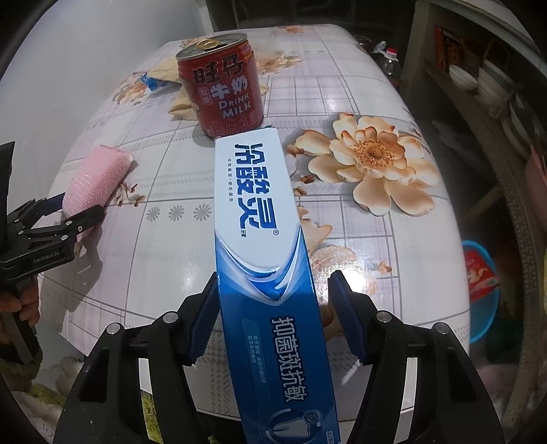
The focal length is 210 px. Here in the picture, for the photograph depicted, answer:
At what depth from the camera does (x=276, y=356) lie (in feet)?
0.25

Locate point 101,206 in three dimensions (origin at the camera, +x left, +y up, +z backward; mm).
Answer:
(175, 18, -151)

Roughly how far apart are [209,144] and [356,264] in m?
0.16

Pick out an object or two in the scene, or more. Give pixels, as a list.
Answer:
- blue basin (482,287)

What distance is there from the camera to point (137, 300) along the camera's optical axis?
5.01 inches

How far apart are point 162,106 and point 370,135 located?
274 mm

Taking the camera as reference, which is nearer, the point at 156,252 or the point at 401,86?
the point at 156,252

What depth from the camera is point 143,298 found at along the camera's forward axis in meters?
0.13

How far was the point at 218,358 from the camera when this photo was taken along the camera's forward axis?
0.11m

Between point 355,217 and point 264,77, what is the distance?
0.23 m

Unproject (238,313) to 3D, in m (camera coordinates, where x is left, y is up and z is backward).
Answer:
(0.018, -0.040, -0.088)

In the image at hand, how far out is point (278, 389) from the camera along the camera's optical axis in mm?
69

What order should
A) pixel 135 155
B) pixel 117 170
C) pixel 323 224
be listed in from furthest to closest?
pixel 135 155 → pixel 117 170 → pixel 323 224

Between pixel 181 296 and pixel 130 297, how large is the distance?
0.05m

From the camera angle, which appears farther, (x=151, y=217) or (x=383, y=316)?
(x=151, y=217)

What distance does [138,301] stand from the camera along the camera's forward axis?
12.7 centimetres

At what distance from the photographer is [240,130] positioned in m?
0.17

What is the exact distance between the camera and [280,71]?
0.24m
